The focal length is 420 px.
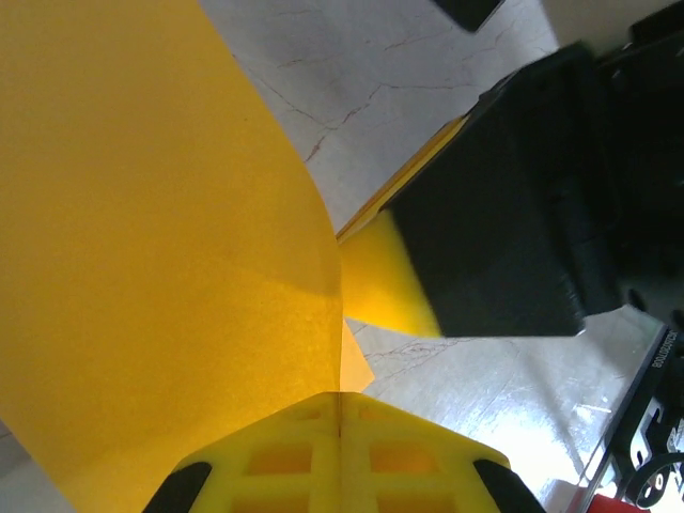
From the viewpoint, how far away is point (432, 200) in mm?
97

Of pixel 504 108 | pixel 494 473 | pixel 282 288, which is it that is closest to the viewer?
pixel 494 473

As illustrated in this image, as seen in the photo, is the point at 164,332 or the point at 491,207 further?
the point at 164,332

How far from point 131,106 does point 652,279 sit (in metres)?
0.14

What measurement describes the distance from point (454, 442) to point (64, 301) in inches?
3.98

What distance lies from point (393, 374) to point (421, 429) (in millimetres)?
99

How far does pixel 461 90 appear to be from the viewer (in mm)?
204

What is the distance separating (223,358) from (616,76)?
0.13 metres

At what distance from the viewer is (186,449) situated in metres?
0.12

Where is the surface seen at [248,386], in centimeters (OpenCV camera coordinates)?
(-2.8, 4.2, 13.6)

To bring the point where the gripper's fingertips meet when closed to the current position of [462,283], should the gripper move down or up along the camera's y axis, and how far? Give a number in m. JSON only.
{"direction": "up", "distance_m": 0.029}

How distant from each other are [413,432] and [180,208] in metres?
0.09

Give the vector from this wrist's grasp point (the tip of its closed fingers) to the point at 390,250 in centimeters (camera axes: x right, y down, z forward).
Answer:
(1.2, -3.7, 0.8)

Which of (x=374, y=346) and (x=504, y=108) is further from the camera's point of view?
(x=374, y=346)

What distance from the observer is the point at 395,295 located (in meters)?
0.10

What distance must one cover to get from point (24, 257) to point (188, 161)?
5.1 cm

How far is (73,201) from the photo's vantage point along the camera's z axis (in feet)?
0.36

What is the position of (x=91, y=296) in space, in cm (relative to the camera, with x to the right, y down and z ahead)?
(-6.6, 1.0, 11.3)

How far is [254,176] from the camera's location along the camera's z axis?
141 mm

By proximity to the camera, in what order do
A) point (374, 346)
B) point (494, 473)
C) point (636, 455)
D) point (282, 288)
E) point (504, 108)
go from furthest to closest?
point (636, 455), point (374, 346), point (282, 288), point (504, 108), point (494, 473)

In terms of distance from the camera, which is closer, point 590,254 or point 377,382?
point 590,254

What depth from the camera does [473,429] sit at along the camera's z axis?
7.74 inches

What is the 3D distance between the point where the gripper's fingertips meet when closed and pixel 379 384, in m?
0.08

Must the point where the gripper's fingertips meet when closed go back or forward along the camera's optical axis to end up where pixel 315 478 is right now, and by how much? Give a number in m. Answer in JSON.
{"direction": "back", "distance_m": 0.033}

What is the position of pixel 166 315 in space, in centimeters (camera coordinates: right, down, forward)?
(-5.0, 1.7, 12.4)

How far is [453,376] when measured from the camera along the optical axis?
19.1 cm

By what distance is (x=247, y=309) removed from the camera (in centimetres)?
13.7
